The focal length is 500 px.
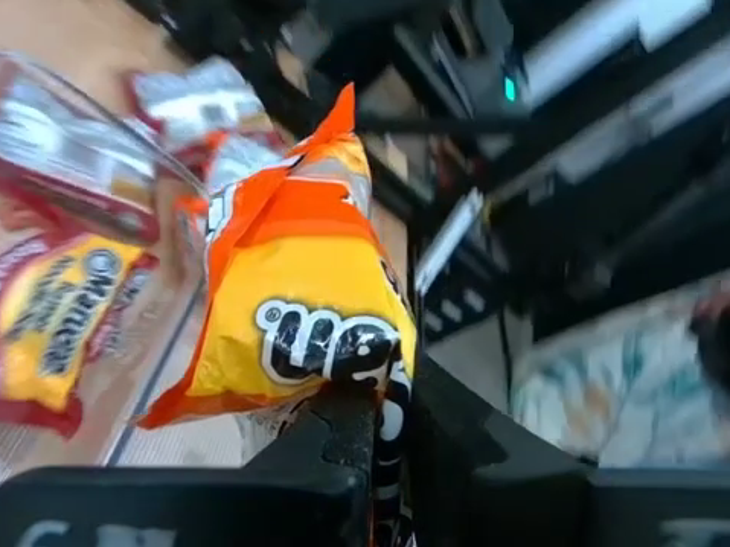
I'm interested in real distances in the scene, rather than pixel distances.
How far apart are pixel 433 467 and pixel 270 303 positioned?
40 mm

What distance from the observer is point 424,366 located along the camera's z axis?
0.09 metres

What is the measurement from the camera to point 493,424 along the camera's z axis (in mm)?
70

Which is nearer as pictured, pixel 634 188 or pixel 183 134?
pixel 183 134

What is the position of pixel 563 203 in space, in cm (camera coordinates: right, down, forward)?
(30.7, -10.9, 78.7)

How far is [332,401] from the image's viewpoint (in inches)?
3.04

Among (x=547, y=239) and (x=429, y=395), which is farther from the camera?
(x=547, y=239)

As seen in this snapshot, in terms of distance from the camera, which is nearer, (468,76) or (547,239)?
(547,239)

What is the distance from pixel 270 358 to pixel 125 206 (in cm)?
33.3

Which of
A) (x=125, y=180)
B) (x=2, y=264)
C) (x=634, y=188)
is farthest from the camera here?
(x=634, y=188)

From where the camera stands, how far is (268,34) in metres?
0.58

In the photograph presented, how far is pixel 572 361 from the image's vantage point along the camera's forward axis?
7.679 ft

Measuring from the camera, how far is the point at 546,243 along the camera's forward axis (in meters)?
0.83

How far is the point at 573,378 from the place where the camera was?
229.7cm

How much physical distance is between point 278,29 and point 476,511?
0.62 meters

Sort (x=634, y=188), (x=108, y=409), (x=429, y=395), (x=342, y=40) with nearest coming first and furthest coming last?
(x=429, y=395) → (x=108, y=409) → (x=634, y=188) → (x=342, y=40)

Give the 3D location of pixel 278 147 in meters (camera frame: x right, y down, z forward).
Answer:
(-0.092, -0.133, 0.517)

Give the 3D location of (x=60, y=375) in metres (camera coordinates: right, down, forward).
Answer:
(-0.162, 0.054, 0.251)

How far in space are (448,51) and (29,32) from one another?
0.78m

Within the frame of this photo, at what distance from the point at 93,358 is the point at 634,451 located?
226.9 cm

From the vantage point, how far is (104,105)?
43.0 centimetres

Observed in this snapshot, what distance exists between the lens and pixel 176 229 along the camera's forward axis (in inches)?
16.40

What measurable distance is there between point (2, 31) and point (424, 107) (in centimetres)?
76.0
